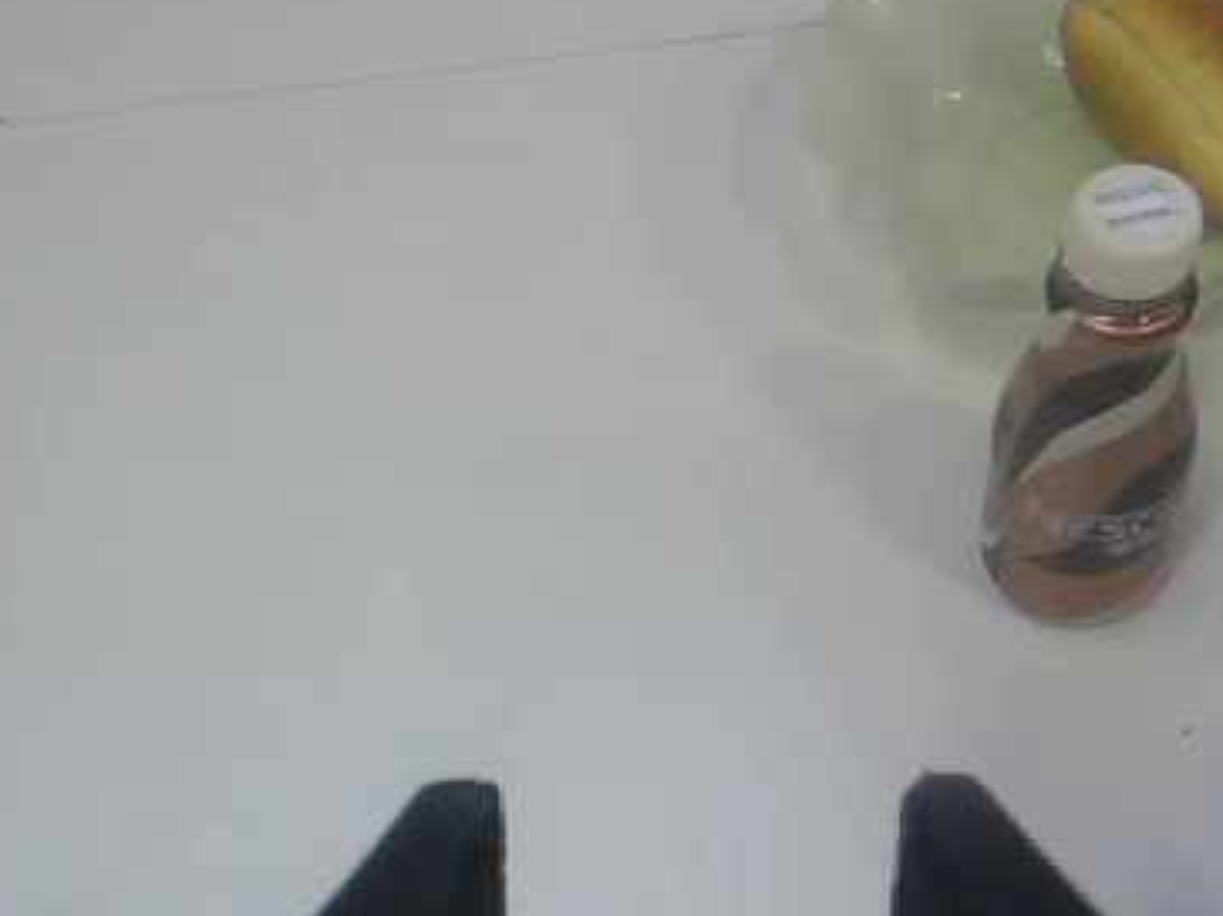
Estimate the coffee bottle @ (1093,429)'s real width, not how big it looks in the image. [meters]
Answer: 0.049 meters.
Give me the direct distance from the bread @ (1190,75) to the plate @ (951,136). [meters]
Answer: 0.095 meters.
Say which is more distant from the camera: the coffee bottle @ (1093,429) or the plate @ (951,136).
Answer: The plate.
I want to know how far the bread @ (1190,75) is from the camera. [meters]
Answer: 0.575 meters.
